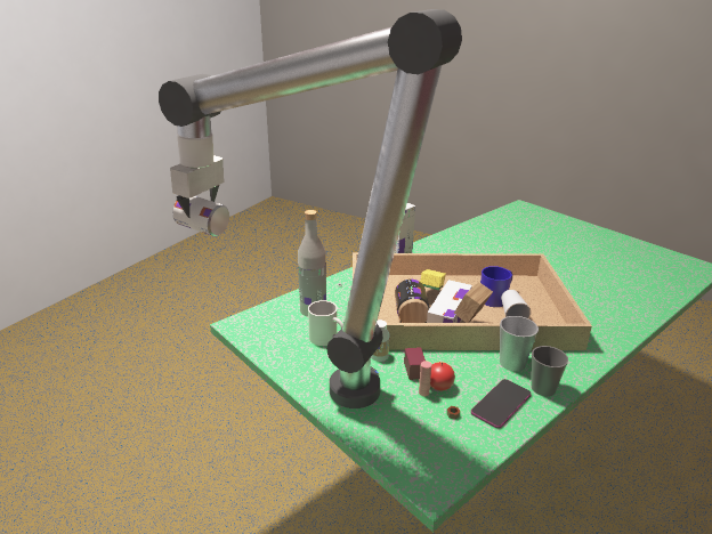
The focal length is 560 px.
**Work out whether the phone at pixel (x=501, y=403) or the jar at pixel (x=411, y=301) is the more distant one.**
The jar.

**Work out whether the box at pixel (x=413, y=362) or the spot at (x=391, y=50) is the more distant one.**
The box at pixel (x=413, y=362).

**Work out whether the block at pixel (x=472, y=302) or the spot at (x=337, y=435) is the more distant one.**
The block at pixel (x=472, y=302).

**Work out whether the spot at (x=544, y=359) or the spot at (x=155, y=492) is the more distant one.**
The spot at (x=155, y=492).

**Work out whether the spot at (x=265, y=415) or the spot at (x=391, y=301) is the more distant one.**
The spot at (x=265, y=415).

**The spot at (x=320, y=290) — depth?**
Roughly 1.5 metres.

